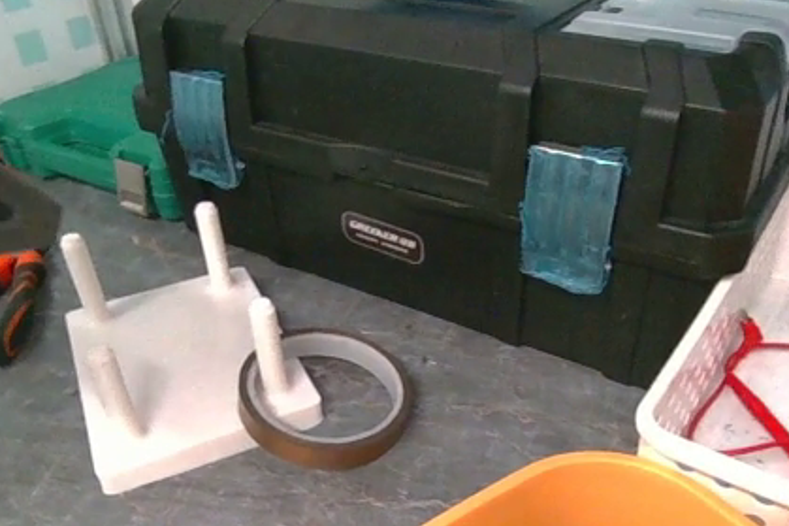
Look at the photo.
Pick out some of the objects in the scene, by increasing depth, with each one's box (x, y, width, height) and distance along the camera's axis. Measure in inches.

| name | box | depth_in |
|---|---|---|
| brown tape roll | [237, 328, 177, 141] | 14.4 |
| white peg stand | [62, 204, 262, 292] | 16.6 |

